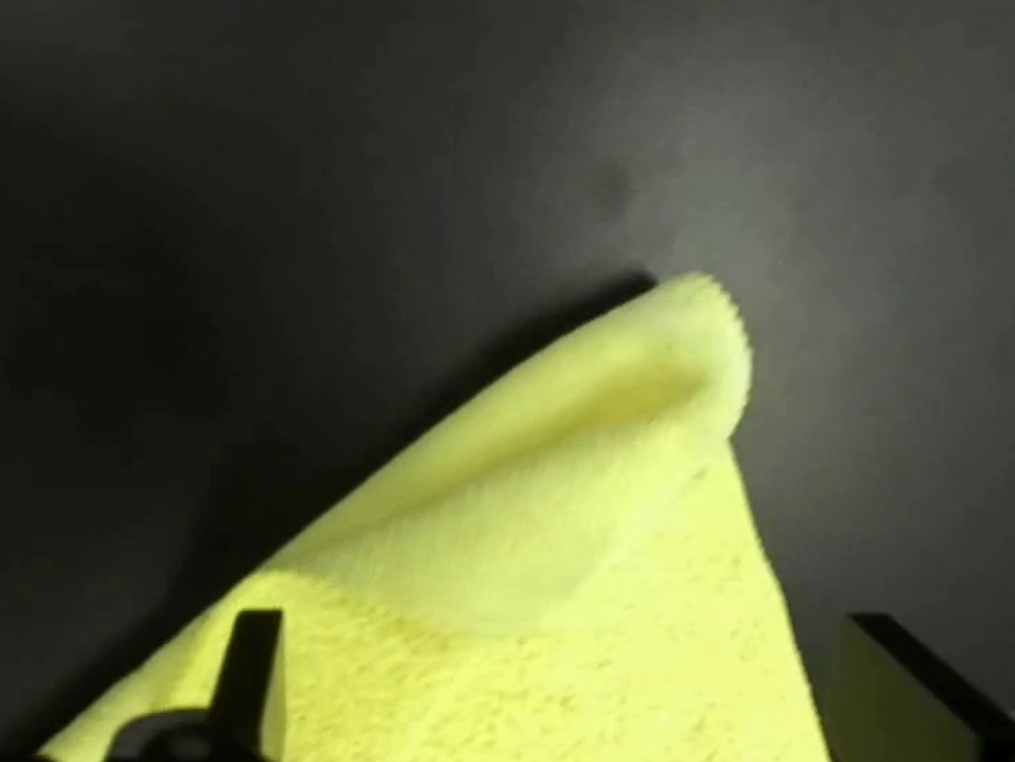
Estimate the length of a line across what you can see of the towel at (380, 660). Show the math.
Actual size ≈ 15.7 cm
Edges: (69, 726), (773, 578)
Apparent size = √((773 − 69)² + (726 − 578)²) = 719 px
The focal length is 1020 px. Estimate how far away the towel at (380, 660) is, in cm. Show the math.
Depth = focal length × actual size / apparent size = 1020 × 15.7 / 719 = 22.3 cm
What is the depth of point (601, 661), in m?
0.23
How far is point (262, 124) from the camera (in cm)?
18.6
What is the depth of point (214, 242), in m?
0.19
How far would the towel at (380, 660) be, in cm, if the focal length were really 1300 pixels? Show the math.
Depth = focal length × actual size / apparent size = 1300 × 15.7 / 719 = 28.4 cm
